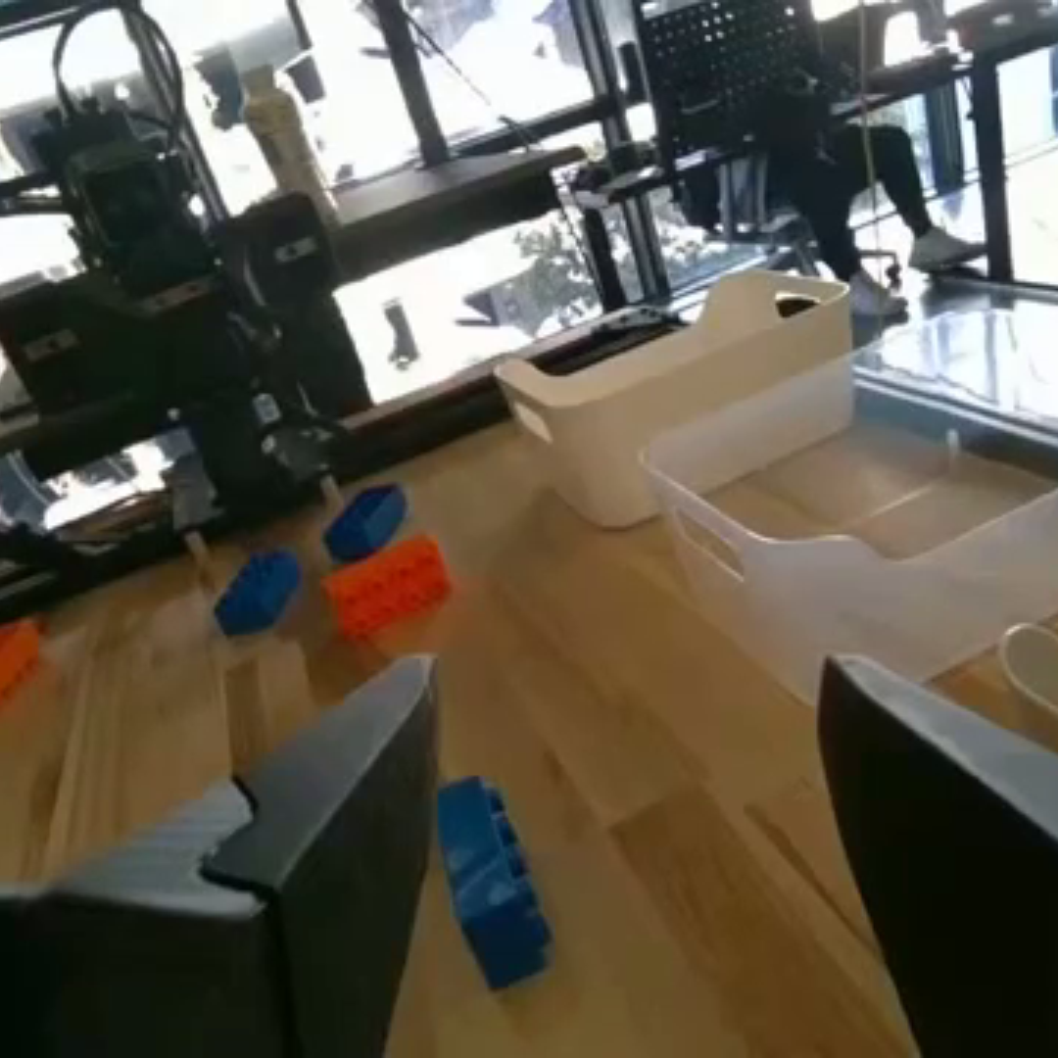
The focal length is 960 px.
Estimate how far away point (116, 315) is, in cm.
51.4
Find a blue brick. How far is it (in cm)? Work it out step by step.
Pixel: (489, 883)
Endpoints: (452, 782), (522, 976)
Apparent span = sqrt((522 - 452)**2 + (976 - 782)**2) = 206 px
Real span ~ 6.8 cm
Distance = focal length * real span / apparent span = 960 * 6.8 / 206 = 31.7 cm
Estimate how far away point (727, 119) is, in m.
2.480
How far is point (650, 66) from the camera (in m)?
2.381
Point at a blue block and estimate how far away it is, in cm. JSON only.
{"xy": [365, 524], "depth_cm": 61.1}
